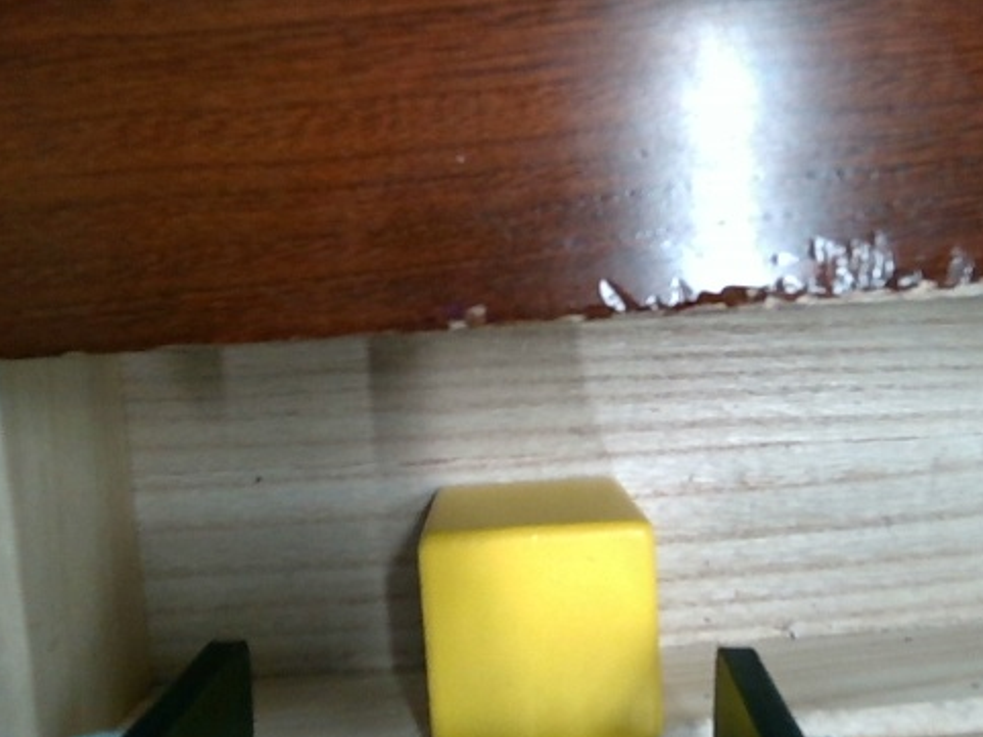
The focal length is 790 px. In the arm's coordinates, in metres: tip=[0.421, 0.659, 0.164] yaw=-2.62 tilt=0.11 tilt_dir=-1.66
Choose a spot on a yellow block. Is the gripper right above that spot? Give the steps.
Yellow block: at (538, 613)
Where the gripper would land: (490, 656)
Error right in the picture ≈ 0.011 m
Error up in the picture ≈ 0.010 m
Picture right, in the arm's axes = (cos(yaw), sin(yaw)) = (cos(-2.62), sin(-2.62)) = (-0.867, -0.498)
Picture up, in the arm's axes = (-sin(yaw), cos(yaw)) = (0.498, -0.867)
Move = error right × picture right + error up × picture up = 0.011 × (-0.867, -0.498) + 0.010 × (0.498, -0.867) = (-0.005, -0.014) m
Target = tip + move = (0.421, 0.659) + (-0.005, -0.014) = (0.416, 0.645) m
Distance to move = √((-0.005)² + (-0.014)²) = 0.015 m
Lined up (within 0.02 m)? 0.015 < 0.02, so yes
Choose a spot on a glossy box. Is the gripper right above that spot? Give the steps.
Glossy box: at (720, 78)
Where the gripper would land: (490, 656)
Error right in the picture ≈ 0.038 m
Error up in the picture ≈ 0.108 m
Picture right, in the arm's axes = (cos(yaw), sin(yaw)) = (cos(-2.62), sin(-2.62)) = (-0.867, -0.498)
Picture up, in the arm's axes = (-sin(yaw), cos(yaw)) = (0.498, -0.867)
Move = error right × picture right + error up × picture up = 0.038 × (-0.867, -0.498) + 0.108 × (0.498, -0.867) = (0.021, -0.113) m
Target = tip + move = (0.421, 0.659) + (0.021, -0.113) = (0.442, 0.546) m
Distance to move = √(0.021² + (-0.113)²) = 0.115 m
Lined up (within 0.02 m)? 0.115 ≥ 0.02, so no
